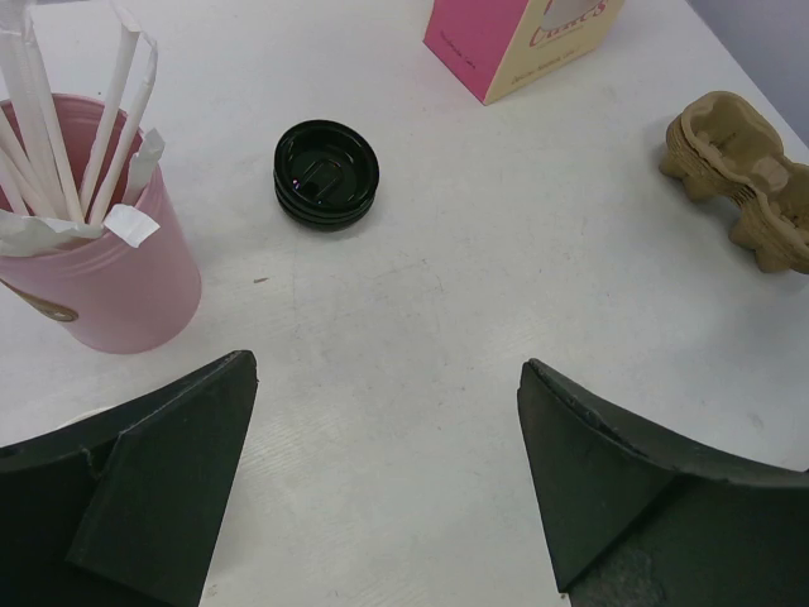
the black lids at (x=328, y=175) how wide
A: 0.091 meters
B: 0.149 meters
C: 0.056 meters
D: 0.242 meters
A

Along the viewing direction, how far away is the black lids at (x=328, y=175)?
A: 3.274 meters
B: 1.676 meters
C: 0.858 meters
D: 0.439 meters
D

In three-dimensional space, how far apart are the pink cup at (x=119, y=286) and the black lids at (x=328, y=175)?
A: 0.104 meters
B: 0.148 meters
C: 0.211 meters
C

